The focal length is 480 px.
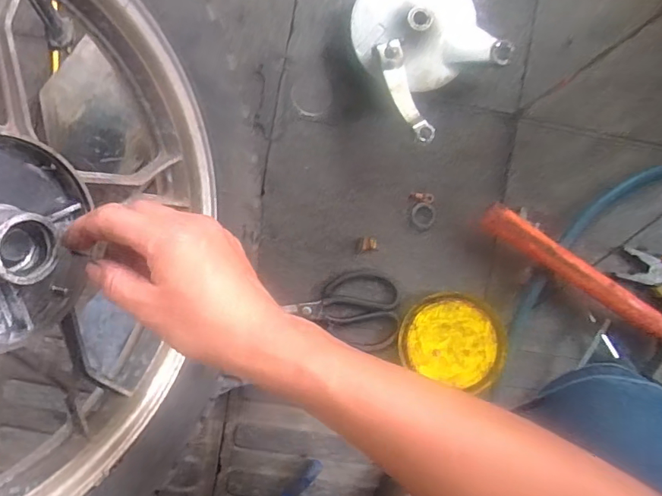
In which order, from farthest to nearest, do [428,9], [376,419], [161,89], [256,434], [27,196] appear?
[256,434] → [428,9] → [161,89] → [27,196] → [376,419]

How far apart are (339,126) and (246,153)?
0.149 m

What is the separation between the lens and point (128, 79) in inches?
16.53

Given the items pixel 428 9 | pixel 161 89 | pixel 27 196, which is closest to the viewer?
pixel 27 196

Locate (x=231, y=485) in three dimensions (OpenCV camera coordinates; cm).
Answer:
(-12.0, 28.6, 57.7)

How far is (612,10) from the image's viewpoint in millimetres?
617

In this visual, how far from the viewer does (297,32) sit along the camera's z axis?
591mm

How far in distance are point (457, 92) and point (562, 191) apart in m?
0.186

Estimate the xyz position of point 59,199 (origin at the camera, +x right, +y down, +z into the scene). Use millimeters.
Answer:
(-207, -37, 359)

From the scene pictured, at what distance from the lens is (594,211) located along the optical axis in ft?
2.058

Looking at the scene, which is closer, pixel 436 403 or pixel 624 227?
pixel 436 403

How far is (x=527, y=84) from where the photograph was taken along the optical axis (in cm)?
62.1

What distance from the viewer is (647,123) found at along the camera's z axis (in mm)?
634

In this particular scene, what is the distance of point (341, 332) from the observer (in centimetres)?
59.3

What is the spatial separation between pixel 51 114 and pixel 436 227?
0.500m

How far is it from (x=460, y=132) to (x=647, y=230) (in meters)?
0.277

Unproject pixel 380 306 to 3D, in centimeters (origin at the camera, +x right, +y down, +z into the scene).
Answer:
(6.1, 7.3, 59.9)

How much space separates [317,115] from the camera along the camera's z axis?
0.593 m

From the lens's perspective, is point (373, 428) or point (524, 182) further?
point (524, 182)

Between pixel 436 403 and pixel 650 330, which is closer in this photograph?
pixel 436 403

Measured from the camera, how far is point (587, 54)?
2.033 feet

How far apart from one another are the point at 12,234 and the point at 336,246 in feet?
1.191

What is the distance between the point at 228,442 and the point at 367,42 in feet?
1.663
